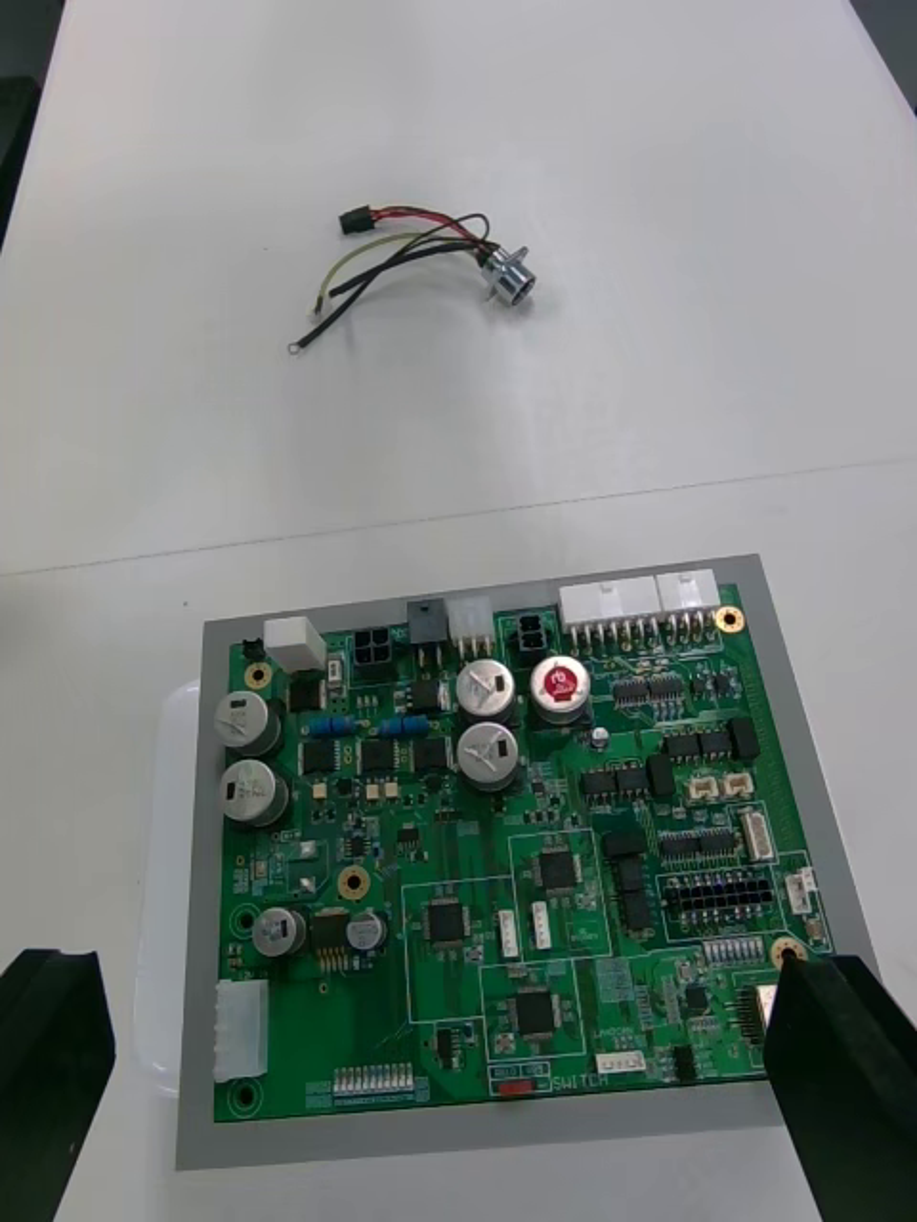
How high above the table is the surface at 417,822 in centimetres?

13.3 centimeters

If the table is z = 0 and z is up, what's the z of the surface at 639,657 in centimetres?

13.7 centimeters

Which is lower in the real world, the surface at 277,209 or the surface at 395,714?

the surface at 277,209

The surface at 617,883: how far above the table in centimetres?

13.4 centimeters

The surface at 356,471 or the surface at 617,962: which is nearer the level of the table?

the surface at 356,471

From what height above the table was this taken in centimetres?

36.6 centimeters

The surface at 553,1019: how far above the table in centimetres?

13.2 centimeters

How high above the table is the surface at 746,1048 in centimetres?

13.2 centimeters

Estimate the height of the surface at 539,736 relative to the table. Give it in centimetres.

13.4 centimeters

